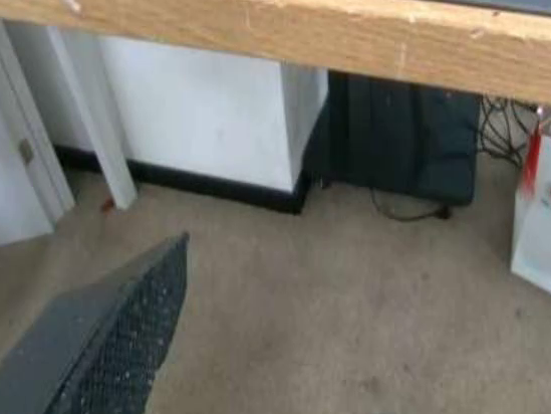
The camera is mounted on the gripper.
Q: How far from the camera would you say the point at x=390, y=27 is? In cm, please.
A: Looks like 19.4 cm.
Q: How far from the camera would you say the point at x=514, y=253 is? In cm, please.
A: Looks like 103.0 cm.
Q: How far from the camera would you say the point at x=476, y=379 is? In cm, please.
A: Looks like 92.6 cm.
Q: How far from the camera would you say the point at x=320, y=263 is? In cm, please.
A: Looks like 114.7 cm.
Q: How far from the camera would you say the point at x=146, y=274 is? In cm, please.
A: Looks like 10.7 cm.
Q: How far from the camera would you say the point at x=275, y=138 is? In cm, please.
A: Looks like 115.9 cm.
